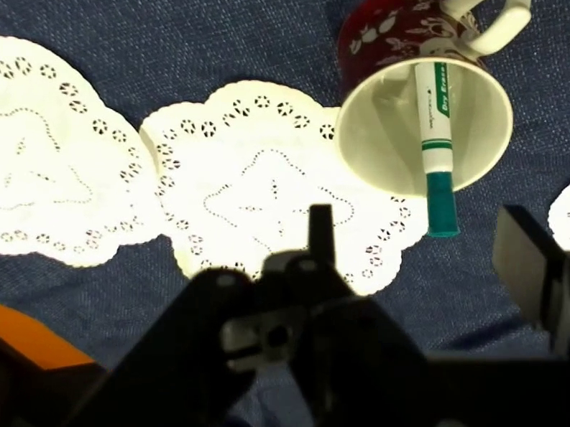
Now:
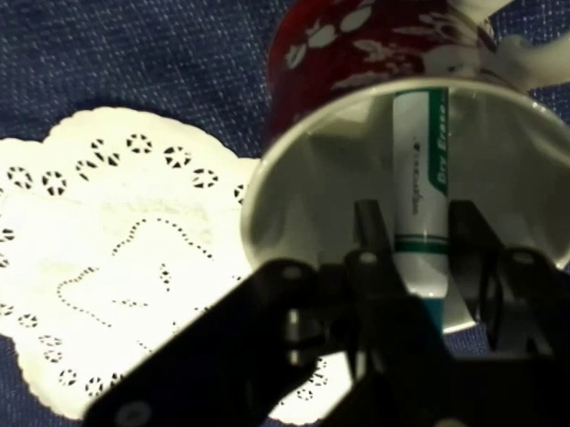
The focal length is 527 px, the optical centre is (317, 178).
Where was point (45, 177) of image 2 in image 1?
[203, 125]
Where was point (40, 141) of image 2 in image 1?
[202, 102]
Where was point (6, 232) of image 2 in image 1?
[175, 163]
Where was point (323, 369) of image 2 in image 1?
[378, 253]
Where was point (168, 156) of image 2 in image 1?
[279, 108]
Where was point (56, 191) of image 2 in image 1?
[209, 134]
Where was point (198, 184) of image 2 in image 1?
[297, 125]
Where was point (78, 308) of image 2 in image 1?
[216, 214]
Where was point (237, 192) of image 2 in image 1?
[321, 129]
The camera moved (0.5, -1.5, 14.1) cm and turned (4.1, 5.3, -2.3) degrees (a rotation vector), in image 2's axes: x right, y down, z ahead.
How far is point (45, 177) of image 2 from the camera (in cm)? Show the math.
Same point in image 1: (203, 125)
Lens distortion: small
Corrected for the turn = (203, 125) rotated by (-4.1, -5.3, 2.3) degrees = (153, 156)
Parallax in x = 153 - 45 = 108 px
Pixels from centre = 153 - 317 = -164 px
Depth = (focal length * move right - pixels from centre * move ahead) / parallax = (527 * 0.5 - (-164) * 14.1) / 108 = (263.5 - (-2312.4)) / 108 = 2575.9 / 108 = 23.9 cm
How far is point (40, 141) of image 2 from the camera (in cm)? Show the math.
Same point in image 1: (202, 102)
Lens distortion: small
Corrected for the turn = (202, 102) rotated by (-4.1, -5.3, 2.3) degrees = (153, 133)
Parallax in x = 153 - 40 = 113 px
Pixels from centre = 153 - 317 = -164 px
Depth = (focal length * move right - pixels from centre * move ahead) / parallax = (527 * 0.5 - (-164) * 14.1) / 113 = (263.5 - (-2312.4)) / 113 = 2575.9 / 113 = 22.8 cm
